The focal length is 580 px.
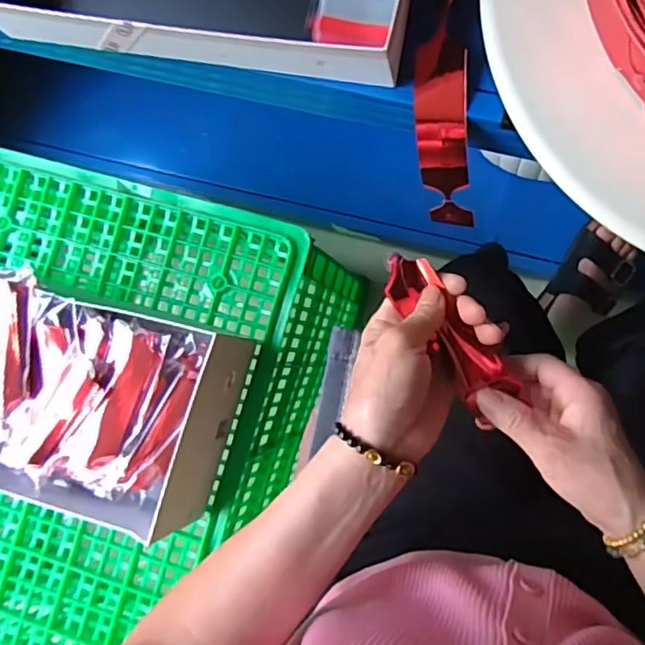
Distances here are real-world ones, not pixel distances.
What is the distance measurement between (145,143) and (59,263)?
376 mm

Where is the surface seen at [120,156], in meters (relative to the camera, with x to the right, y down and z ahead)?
(-0.333, -0.292, 1.053)

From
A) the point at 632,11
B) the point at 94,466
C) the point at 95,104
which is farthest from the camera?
the point at 95,104

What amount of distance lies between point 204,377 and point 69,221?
1.006 feet

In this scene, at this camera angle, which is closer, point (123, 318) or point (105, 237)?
point (123, 318)

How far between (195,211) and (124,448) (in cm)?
27.5

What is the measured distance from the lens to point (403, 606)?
1.080 ft

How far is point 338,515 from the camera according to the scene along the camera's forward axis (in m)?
0.333

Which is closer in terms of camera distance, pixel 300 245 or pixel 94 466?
pixel 94 466

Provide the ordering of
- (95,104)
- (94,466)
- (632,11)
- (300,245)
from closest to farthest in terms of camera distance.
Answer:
1. (632,11)
2. (94,466)
3. (300,245)
4. (95,104)

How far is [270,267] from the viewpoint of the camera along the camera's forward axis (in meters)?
0.676

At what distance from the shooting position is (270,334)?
0.664m

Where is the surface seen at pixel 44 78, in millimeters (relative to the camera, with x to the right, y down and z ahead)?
(-421, -387, 970)

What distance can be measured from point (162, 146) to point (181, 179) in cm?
6.7

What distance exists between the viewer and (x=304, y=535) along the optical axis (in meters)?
0.334

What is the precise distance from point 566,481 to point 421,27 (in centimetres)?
31.8

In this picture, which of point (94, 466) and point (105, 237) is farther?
point (105, 237)

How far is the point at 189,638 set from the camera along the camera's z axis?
0.334 meters

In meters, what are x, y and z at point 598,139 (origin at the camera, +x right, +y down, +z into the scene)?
(0.181, -0.120, 0.346)

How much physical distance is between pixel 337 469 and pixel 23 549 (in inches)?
21.61

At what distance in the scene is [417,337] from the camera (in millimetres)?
338

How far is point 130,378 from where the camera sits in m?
0.598

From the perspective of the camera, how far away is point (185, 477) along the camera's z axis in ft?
1.939
